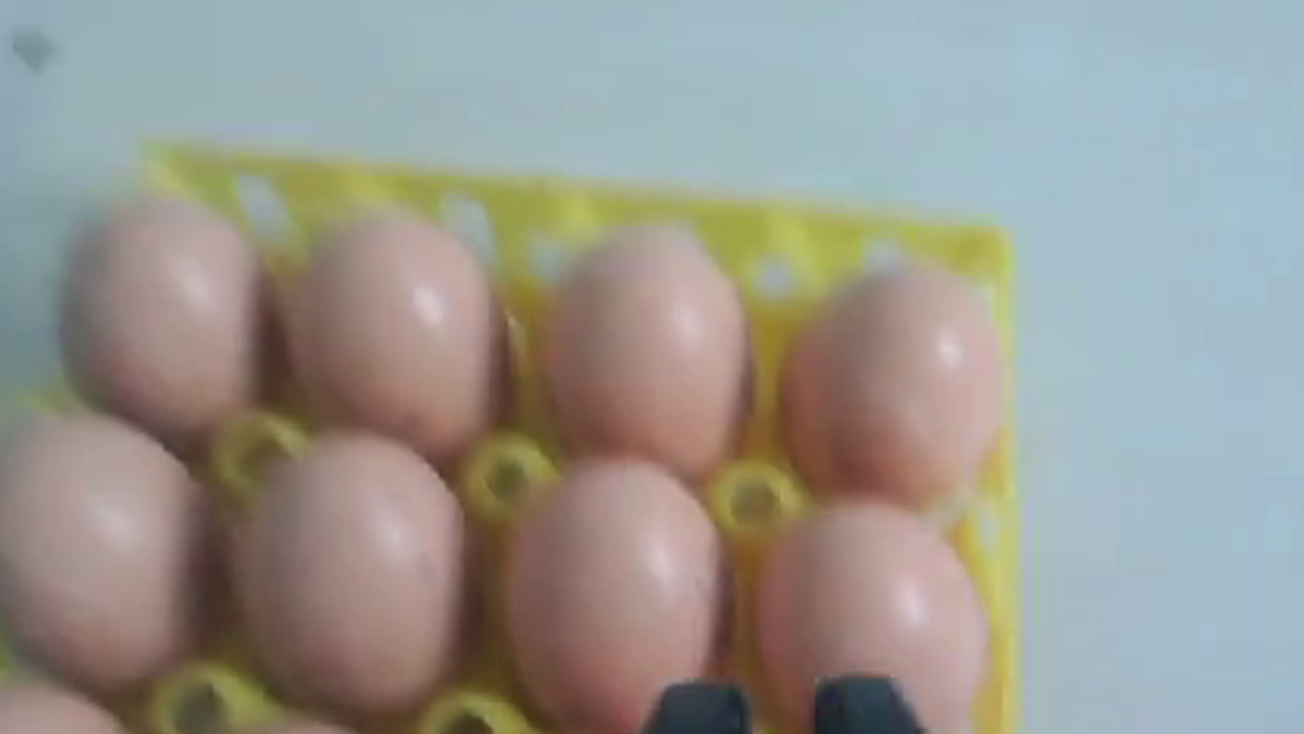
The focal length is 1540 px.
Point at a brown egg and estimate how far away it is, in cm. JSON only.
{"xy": [92, 534], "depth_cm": 26.6}
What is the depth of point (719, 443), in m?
0.293
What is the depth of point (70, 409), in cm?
28.5
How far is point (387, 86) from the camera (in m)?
0.390
